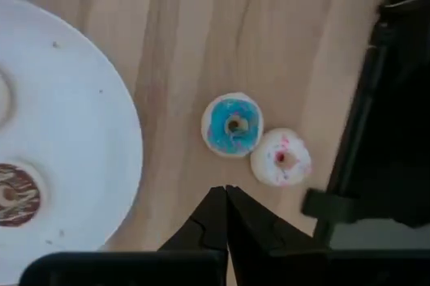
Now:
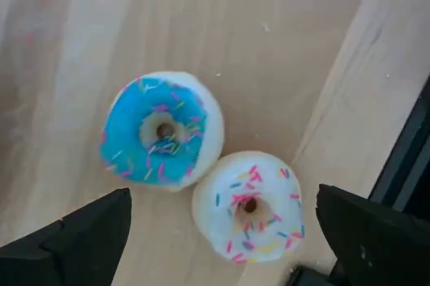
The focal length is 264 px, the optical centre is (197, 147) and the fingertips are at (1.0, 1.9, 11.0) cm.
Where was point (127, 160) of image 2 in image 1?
[224, 143]
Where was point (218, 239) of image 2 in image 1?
[271, 175]
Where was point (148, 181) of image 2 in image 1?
[234, 152]
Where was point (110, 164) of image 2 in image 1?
[215, 146]
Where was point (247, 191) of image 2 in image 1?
[282, 149]
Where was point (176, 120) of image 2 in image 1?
[241, 118]
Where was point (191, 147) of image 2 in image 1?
[252, 132]
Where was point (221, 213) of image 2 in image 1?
[271, 162]
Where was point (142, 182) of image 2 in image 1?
[231, 153]
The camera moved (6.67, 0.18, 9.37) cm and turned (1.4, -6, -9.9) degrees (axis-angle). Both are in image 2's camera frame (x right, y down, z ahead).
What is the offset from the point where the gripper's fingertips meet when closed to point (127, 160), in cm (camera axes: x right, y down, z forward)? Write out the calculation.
In image 1: (224, 143)
Lens distortion: small
Corrected for the turn = (224, 143) rotated by (-1.4, 6, 9.9) degrees = (252, 157)
Parallax in x = 252 − 127 = 125 px
Pixels from centre = 252 − 197 = 55 px
Depth = (focal length × move right − pixels from centre × move ahead) ÷ parallax = (264 × 6.67 − 55 × 9.37) ÷ 125 = (1760.88 − 515.35) ÷ 125 = 1245.53 ÷ 125 = 10.0 cm
Right of the camera = (x − centre x) × depth ÷ focal length = (127 − 197) × 10.0 ÷ 264 = -2.7 cm
Down from the camera = (y − centre y) × depth ÷ focal length = (160 − 147) × 10.0 ÷ 264 = 0.5 cm
From the fingertips = (right, down, depth) − fingertips = (-2.7, 0.5, 10.0) − (1.0, 1.9, 11.0) = (-3.7, -1.4, -1.0) cm
Would the fingertips close on that exact spot? maybe
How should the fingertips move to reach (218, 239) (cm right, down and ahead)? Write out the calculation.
In image 1: (271, 175)
Lens distortion: small
Corrected for the turn = (271, 175) rotated by (-1.4, 6, 9.9) degrees = (295, 198)
Parallax in x = 295 − 218 = 77 px
Pixels from centre = 295 − 197 = 98 px
Depth = (focal length × move right − pixels from centre × move ahead) ÷ parallax = (264 × 6.67 − 98 × 9.37) ÷ 77 = (1760.88 − 918.26) ÷ 77 = 842.62 ÷ 77 = 10.9 cm
Right of the camera = (x − centre x) × depth ÷ focal length = (218 − 197) × 10.9 ÷ 264 = 0.9 cm
Down from the camera = (y − centre y) × depth ÷ focal length = (239 − 147) × 10.9 ÷ 264 = 3.8 cm
From the fingertips = (right, down, depth) − fingertips = (0.9, 3.8, 10.9) − (1.0, 1.9, 11.0) = (-0.1, 1.9, -0.1) cm
Would the fingertips close on that exact spot? maybe
